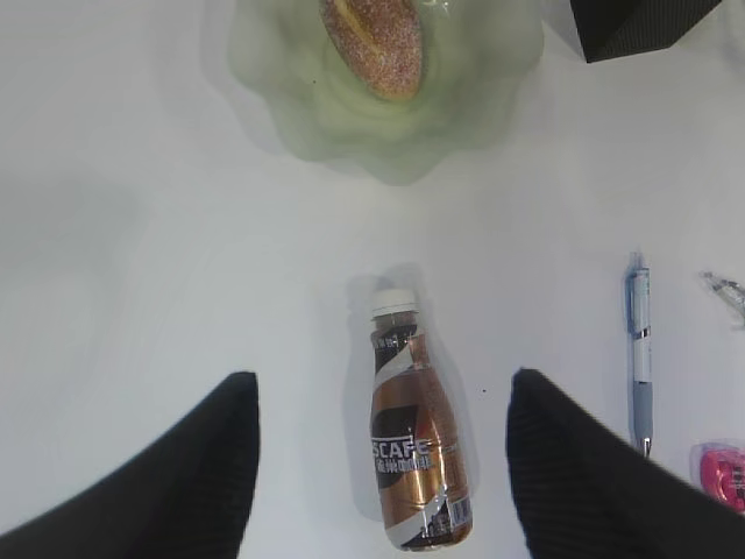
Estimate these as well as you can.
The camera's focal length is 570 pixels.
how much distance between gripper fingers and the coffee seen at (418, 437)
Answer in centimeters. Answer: roughly 25.5 centimeters
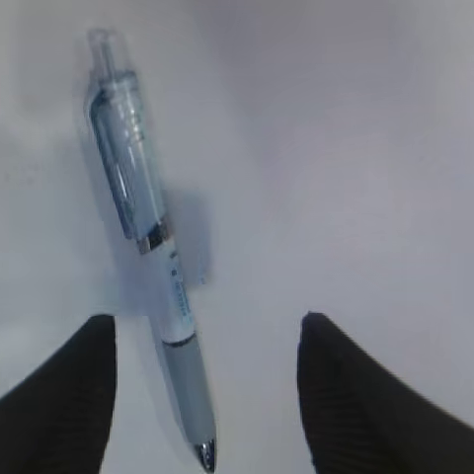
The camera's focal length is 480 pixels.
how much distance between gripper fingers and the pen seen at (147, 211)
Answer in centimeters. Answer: roughly 4.4 centimeters
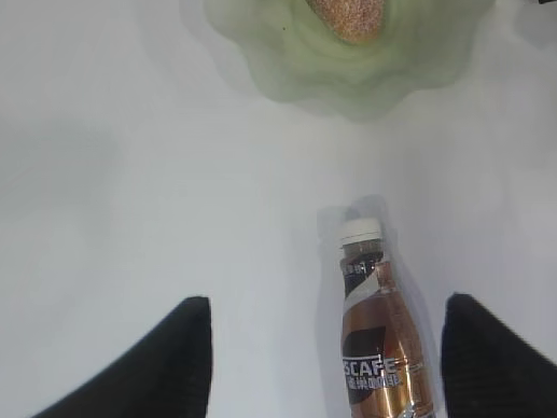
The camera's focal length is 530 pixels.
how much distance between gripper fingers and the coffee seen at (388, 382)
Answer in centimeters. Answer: roughly 25.8 centimeters
